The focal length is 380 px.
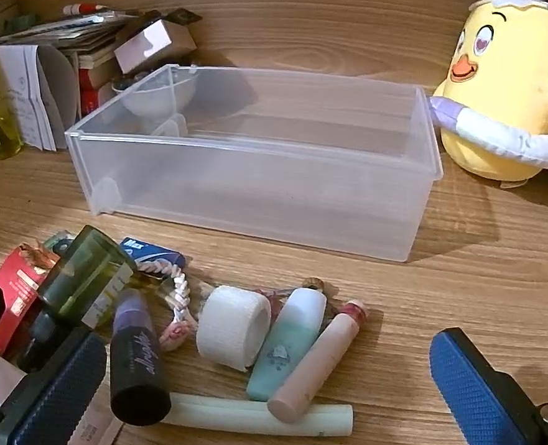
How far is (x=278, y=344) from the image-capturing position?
0.191 meters

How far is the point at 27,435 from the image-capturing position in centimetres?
5.9

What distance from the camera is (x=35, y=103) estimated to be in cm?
35.8

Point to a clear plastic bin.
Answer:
(255, 166)

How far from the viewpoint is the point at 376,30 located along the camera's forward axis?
390mm

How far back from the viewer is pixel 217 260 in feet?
0.854

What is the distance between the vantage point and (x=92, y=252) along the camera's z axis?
7.97 inches

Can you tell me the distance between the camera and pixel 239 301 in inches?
7.17

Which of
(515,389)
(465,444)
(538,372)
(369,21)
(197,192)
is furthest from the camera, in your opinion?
(369,21)

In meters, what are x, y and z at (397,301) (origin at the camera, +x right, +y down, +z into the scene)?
(0.077, 0.049, 0.228)

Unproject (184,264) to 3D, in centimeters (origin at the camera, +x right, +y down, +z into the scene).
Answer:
(-6.1, 2.9, 25.6)

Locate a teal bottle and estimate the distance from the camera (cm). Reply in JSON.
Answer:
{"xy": [287, 346], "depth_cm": 19.0}

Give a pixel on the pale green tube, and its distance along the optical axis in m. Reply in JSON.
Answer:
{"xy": [255, 419], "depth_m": 0.158}

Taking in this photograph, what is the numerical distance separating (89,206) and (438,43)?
0.401 m

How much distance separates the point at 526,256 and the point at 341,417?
0.201m

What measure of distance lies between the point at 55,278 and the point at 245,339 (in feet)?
0.384

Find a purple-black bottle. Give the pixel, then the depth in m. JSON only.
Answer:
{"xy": [137, 365], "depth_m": 0.148}

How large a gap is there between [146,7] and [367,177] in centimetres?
39.7

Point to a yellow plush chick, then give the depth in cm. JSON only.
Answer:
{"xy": [510, 99], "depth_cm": 25.2}

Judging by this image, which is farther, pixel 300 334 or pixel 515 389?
pixel 300 334

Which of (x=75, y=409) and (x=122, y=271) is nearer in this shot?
(x=75, y=409)

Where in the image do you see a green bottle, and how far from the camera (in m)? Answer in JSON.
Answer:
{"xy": [81, 279], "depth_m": 0.194}

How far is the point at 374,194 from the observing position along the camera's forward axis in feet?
0.734
